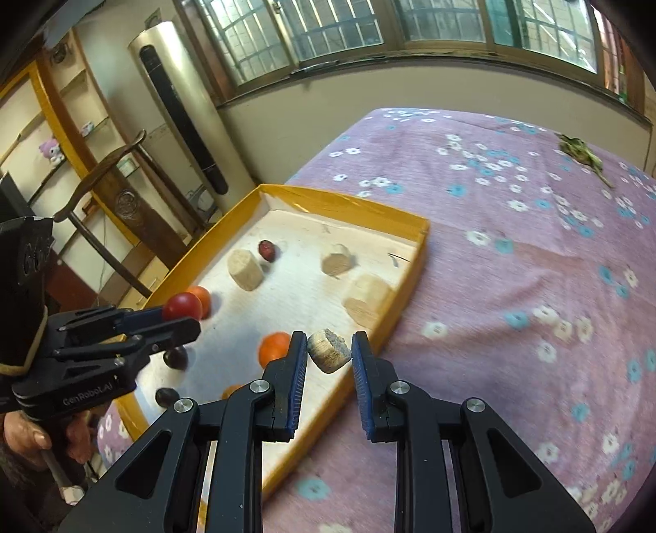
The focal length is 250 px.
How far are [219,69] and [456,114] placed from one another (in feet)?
5.921

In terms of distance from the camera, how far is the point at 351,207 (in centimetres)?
25.8

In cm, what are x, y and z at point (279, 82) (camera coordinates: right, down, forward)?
(-28.3, -115.5, 118.3)

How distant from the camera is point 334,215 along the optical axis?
0.923ft

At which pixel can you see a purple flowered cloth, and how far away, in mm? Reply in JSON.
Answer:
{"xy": [513, 246], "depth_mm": 202}

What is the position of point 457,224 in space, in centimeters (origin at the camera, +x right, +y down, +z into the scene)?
(14.3, -5.4, 24.4)

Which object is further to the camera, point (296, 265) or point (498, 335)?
point (296, 265)

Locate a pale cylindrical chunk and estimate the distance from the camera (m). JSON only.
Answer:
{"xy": [329, 351], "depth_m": 0.114}

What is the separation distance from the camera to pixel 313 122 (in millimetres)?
1335

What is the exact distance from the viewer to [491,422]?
0.050 meters

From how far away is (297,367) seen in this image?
0.294ft

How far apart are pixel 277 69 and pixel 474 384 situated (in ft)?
6.288

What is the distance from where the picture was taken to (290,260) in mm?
272

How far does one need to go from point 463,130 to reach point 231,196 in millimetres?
1722

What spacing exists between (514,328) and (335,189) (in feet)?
0.944

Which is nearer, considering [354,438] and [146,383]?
[354,438]

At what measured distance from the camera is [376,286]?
0.186 meters

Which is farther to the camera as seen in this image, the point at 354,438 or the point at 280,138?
the point at 280,138

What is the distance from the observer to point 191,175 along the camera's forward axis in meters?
1.681
